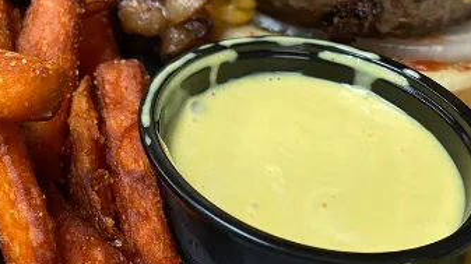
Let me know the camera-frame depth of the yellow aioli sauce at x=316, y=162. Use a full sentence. The yellow aioli sauce at x=316, y=162 sits 22.9 centimeters from the camera.
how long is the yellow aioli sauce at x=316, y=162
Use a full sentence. End to end, the yellow aioli sauce at x=316, y=162 spans about 5.7 centimeters.
